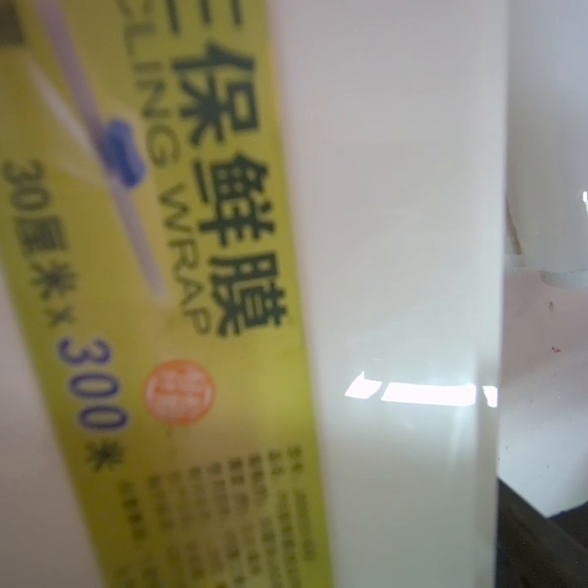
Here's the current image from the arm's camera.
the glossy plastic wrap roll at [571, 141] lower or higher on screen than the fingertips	higher
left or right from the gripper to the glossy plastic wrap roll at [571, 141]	right
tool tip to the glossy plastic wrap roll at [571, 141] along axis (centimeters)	11.4
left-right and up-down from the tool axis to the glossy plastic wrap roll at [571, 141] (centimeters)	right by 14.3, then up by 7.6
